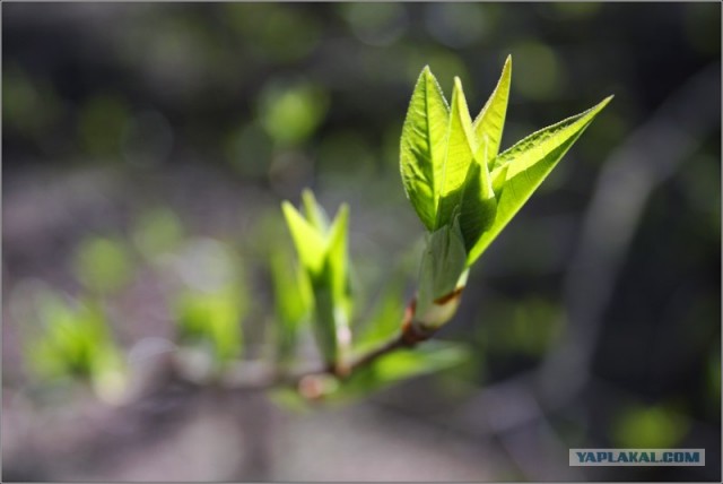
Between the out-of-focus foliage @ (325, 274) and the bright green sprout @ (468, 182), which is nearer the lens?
the bright green sprout
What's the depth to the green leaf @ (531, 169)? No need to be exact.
138 mm
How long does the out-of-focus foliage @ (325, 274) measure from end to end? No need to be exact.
32 mm
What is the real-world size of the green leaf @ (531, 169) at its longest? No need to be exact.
29 mm
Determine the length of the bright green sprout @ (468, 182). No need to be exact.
39 mm
